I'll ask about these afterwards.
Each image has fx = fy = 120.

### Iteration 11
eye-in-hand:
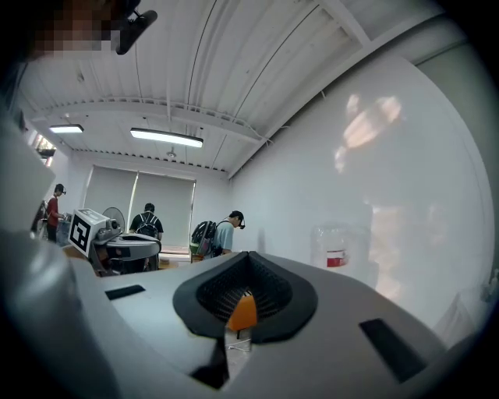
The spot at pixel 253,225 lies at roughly 194 cm from the camera.
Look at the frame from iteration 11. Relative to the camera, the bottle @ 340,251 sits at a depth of 53 cm.
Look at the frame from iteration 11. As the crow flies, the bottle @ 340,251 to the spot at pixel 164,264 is 246 cm.

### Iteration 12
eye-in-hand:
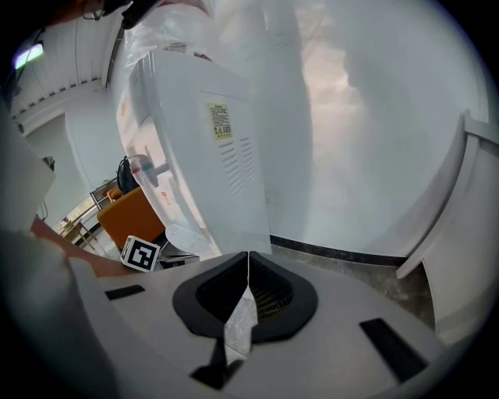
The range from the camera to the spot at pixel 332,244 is 51 cm.
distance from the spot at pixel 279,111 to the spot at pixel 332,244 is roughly 64 cm
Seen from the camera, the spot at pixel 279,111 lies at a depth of 33 cm.
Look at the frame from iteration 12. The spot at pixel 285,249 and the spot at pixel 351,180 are 50 cm apart.
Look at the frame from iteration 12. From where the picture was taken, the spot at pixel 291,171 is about 42 cm away.
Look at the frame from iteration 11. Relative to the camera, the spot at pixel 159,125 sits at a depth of 144 cm.
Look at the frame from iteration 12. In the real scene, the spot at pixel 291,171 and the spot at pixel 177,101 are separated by 40 cm, point to point.
